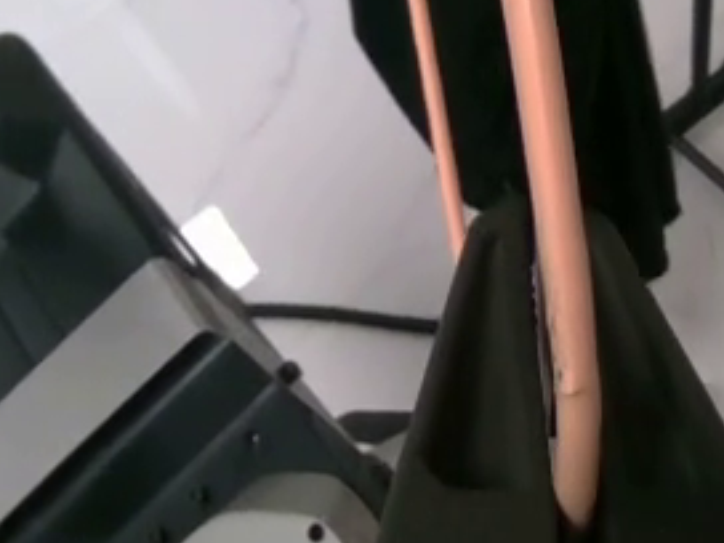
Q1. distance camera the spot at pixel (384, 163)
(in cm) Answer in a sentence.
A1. The distance between the lens and the spot at pixel (384, 163) is 130.8 cm.

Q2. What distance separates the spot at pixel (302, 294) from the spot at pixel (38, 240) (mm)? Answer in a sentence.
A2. The distance of the spot at pixel (302, 294) from the spot at pixel (38, 240) is about 811 mm.

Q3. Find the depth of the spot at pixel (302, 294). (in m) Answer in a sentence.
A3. From the lens, the spot at pixel (302, 294) is about 1.263 m away.

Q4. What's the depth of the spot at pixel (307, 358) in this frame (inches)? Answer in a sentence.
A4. The depth of the spot at pixel (307, 358) is 48.1 in.

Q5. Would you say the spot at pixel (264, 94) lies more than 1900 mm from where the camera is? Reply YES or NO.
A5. NO

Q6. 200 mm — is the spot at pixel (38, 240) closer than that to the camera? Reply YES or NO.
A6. NO

